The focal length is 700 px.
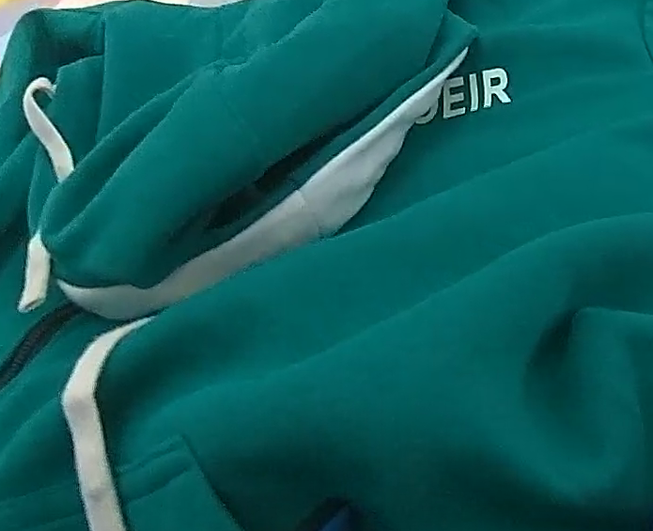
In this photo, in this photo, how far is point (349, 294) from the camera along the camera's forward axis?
0.203 meters

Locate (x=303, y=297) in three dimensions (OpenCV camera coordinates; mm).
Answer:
(-7, 9, 206)

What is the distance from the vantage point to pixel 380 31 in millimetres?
276

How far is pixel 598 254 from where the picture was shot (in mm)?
166

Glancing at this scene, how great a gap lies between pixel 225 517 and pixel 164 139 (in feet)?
0.415

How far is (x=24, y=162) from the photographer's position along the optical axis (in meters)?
0.356

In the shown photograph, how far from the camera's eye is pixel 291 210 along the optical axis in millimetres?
244

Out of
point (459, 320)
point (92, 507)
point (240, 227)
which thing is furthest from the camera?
point (240, 227)

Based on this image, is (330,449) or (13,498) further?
(13,498)

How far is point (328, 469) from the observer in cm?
15.1

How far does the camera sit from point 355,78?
26.3 cm

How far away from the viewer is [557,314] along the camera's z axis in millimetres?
159

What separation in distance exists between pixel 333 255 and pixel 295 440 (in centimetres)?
7.2

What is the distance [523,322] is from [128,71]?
29.2 centimetres

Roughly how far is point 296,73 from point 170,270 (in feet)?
0.273

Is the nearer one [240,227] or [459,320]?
[459,320]

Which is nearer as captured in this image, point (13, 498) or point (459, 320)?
point (459, 320)

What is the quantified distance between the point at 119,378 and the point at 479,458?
110 mm

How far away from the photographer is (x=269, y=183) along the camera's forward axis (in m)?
0.251

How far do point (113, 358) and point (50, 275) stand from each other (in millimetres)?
97

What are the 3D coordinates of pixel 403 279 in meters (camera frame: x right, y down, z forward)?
(0.022, 0.004, 0.201)

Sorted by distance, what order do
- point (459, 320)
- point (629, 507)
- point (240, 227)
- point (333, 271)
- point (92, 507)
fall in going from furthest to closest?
point (240, 227) → point (333, 271) → point (92, 507) → point (459, 320) → point (629, 507)

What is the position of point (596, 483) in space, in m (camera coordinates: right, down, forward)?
(0.057, 0.047, 0.135)
